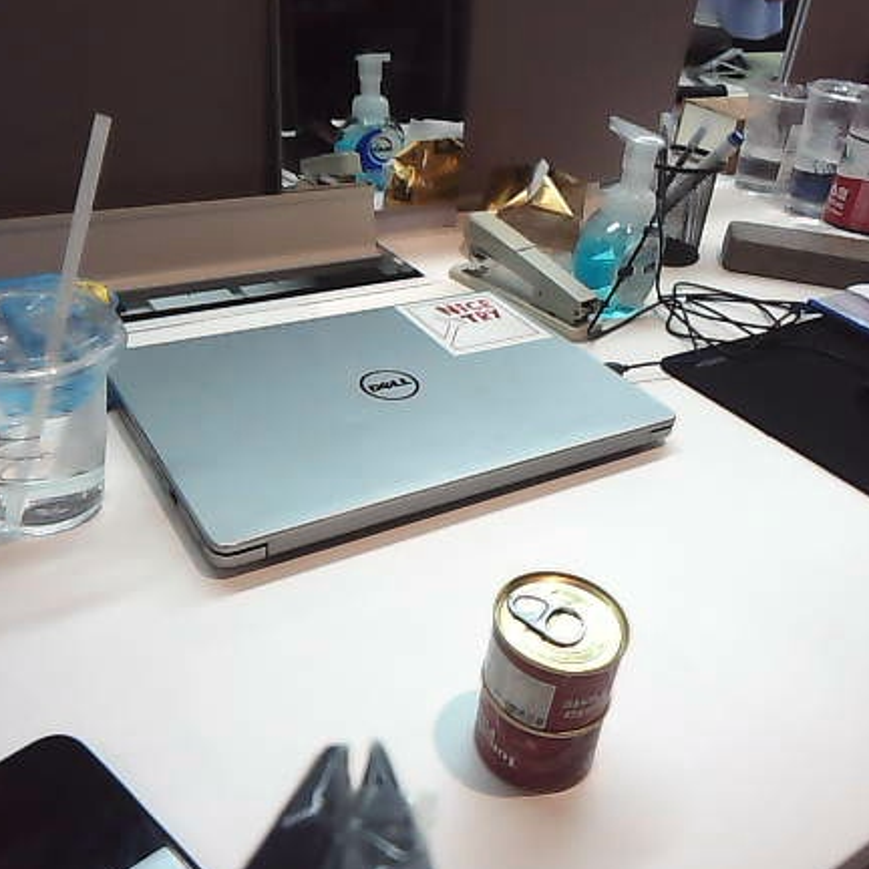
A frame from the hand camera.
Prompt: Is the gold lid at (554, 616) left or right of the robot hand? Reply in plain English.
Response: From the hand's current position, the gold lid at (554, 616) is to the right.

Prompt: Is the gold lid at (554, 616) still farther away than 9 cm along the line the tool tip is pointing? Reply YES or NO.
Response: YES

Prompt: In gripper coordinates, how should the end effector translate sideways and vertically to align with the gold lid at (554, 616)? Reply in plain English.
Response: To line the gripper up with the gold lid at (554, 616) in its own frame, it should move 5.1 cm to the right and 16.8 cm down.

